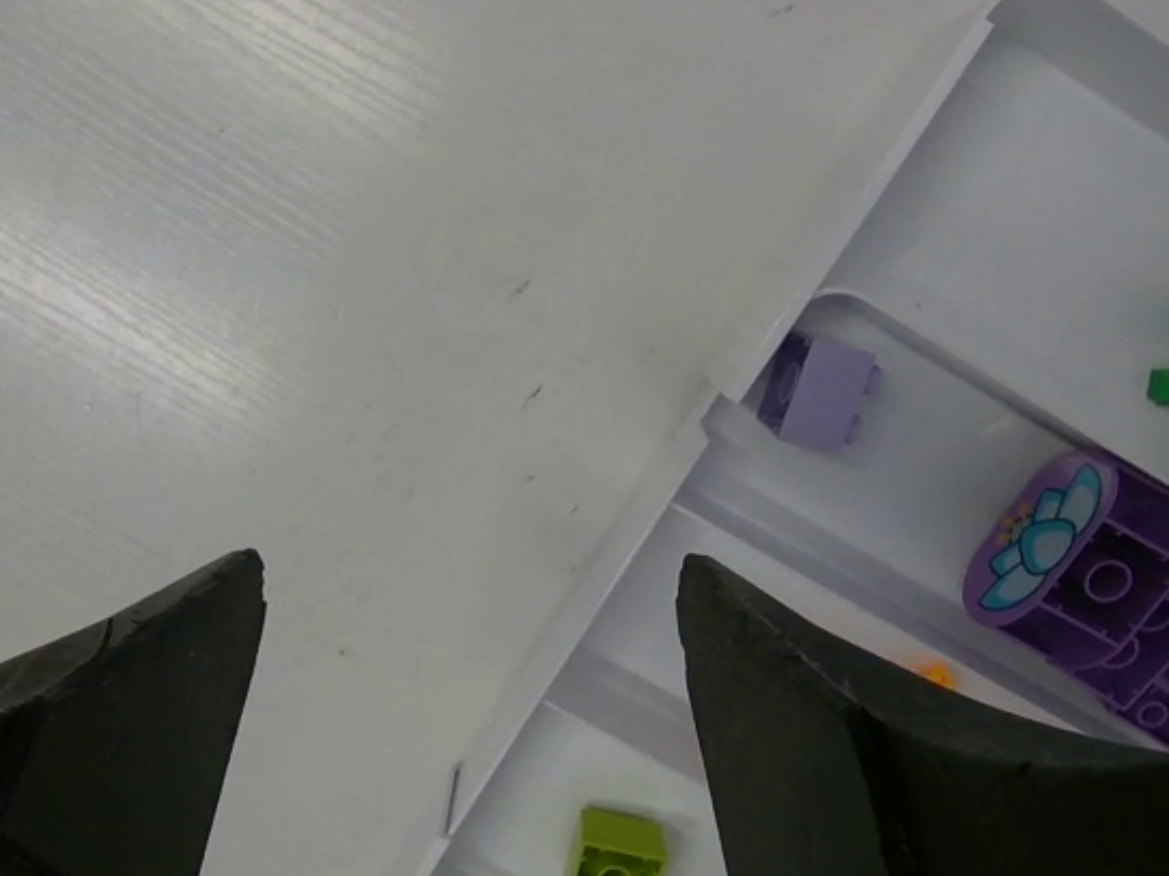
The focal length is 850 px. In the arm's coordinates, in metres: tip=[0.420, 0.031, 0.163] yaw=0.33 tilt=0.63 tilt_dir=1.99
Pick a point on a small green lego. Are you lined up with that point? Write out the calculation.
Small green lego: pixel (621, 849)
Where the gripper would land if lowered vertically: (515, 416)
Offset right in the picture ~ 0.040 m
Offset up in the picture ~ -0.154 m
Picture right, in the arm's axes = (cos(yaw), sin(yaw)) = (cos(0.33), sin(0.33)) = (0.946, 0.324)
Picture up, in the arm's axes = (-sin(yaw), cos(yaw)) = (-0.324, 0.946)
Move = offset right * picture right + offset up * picture up = 0.040 * (0.946, 0.324) + (-0.154) * (-0.324, 0.946) = (0.088, -0.133) m
Target = tip + move = (0.420, 0.031) + (0.088, -0.133) = (0.508, -0.102) m
Distance to move = sqrt(0.088**2 + (-0.133)**2) = 0.159 m
Lined up (within 0.02 m)? 0.159 >= 0.02, so no
